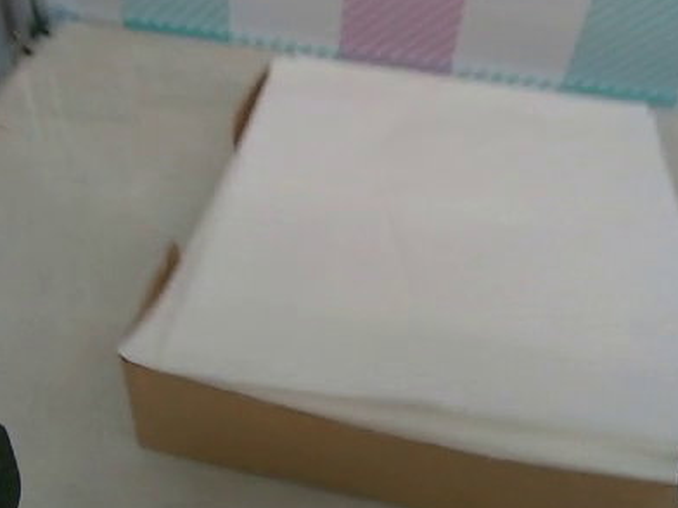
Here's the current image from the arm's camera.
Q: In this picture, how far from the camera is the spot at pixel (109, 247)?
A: The depth is 344 mm.
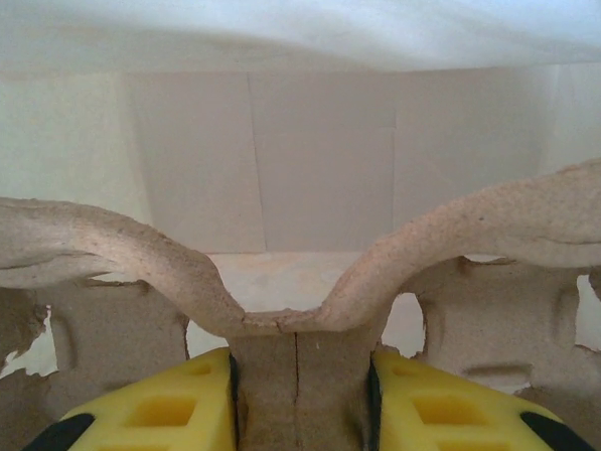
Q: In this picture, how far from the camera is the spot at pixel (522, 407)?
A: The depth is 63 mm.
